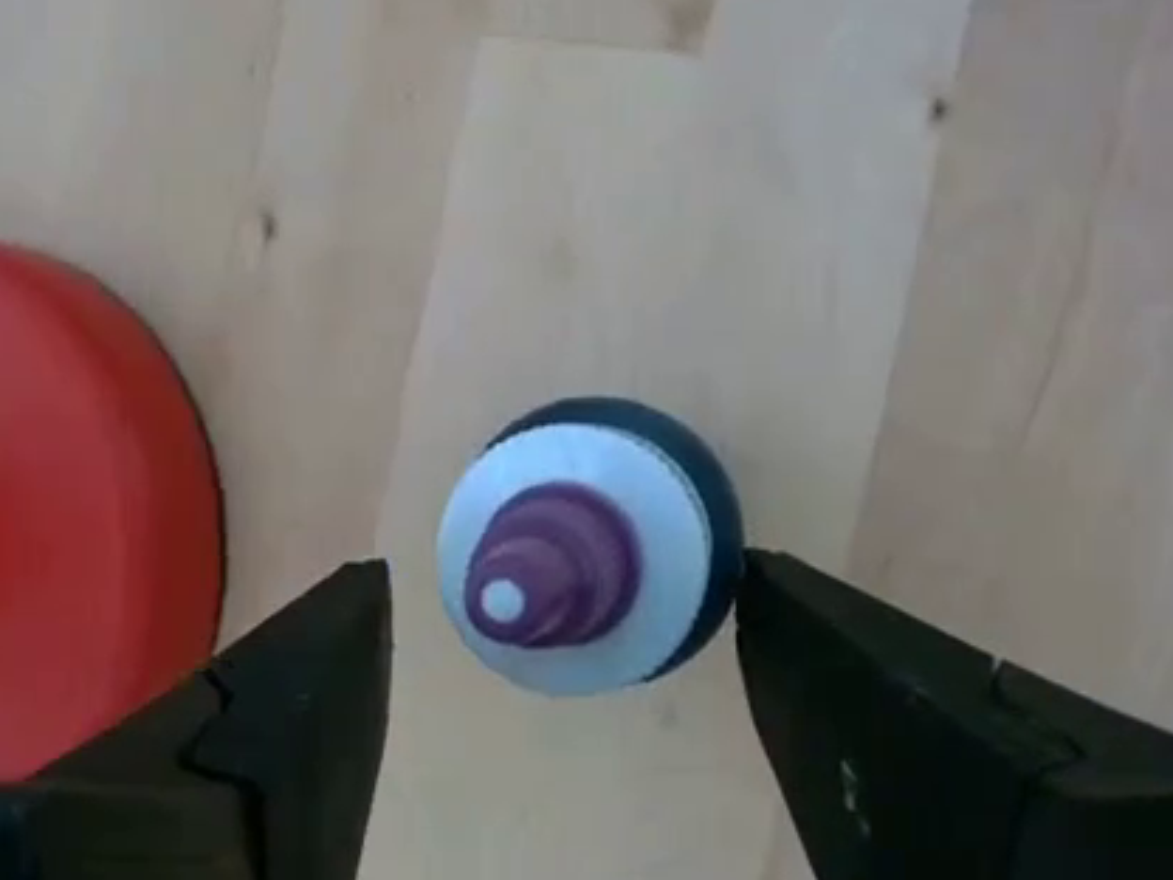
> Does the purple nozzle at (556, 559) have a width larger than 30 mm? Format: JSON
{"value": false}
